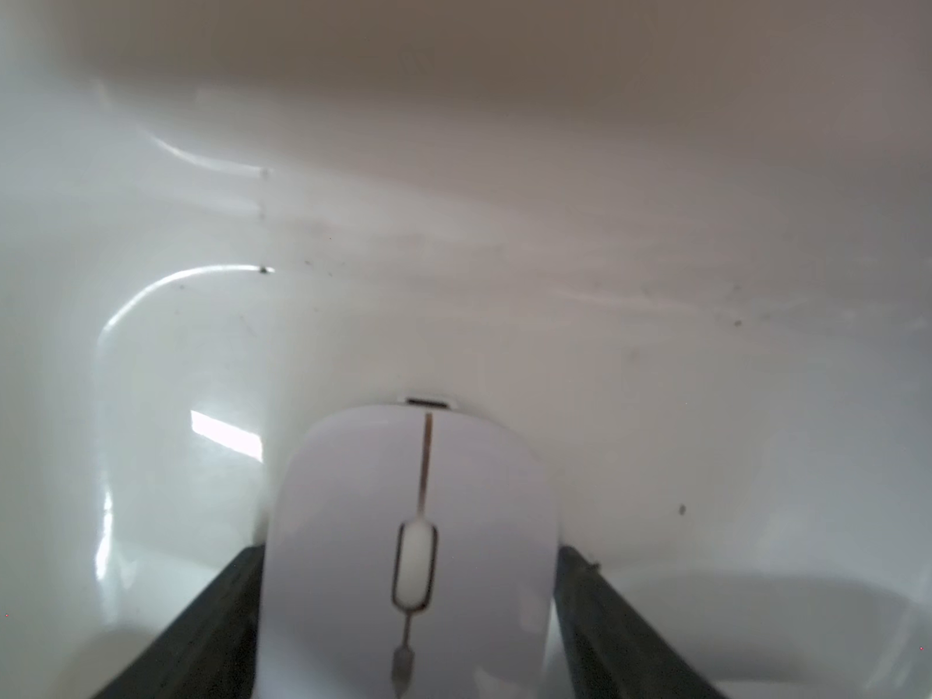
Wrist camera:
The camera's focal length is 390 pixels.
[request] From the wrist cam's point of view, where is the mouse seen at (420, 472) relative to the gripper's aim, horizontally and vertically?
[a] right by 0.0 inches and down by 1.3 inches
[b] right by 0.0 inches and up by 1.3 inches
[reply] b
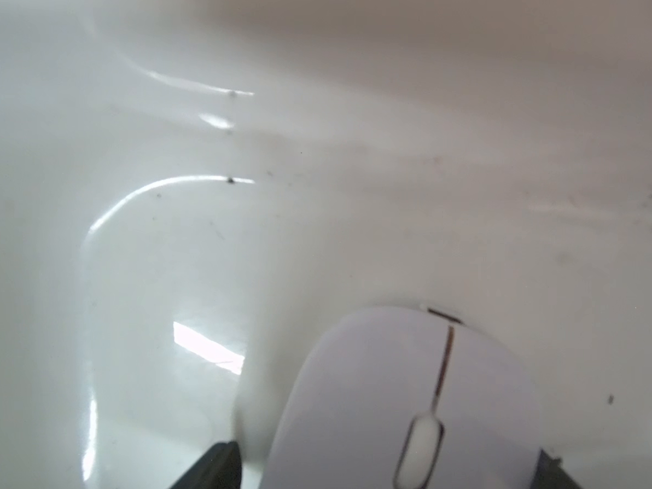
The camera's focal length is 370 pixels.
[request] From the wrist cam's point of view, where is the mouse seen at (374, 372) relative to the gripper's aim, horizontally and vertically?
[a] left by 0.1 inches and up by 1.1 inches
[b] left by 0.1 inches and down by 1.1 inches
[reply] a
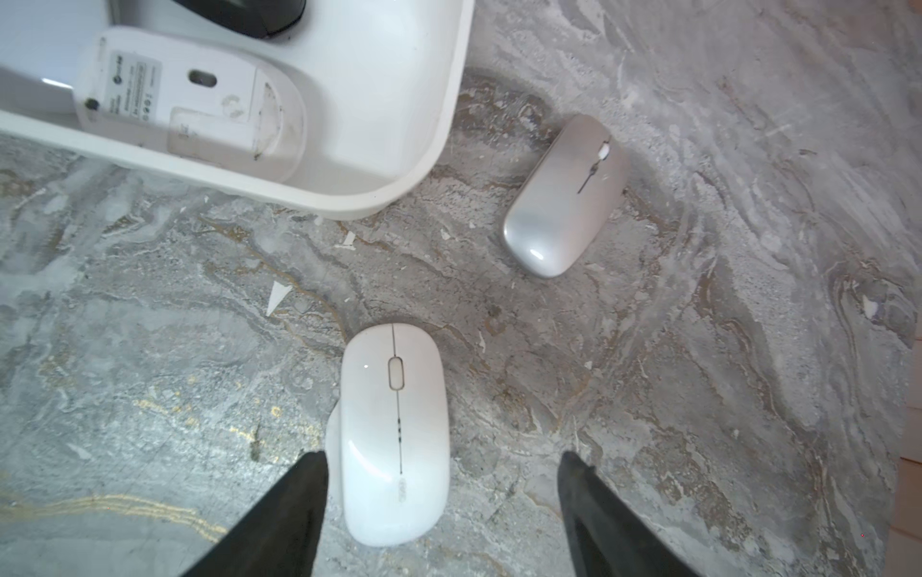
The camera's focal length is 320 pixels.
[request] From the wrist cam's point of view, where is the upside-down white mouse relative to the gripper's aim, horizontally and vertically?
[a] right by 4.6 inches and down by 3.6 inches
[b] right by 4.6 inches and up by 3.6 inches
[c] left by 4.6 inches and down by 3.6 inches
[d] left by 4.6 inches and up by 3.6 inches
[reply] d
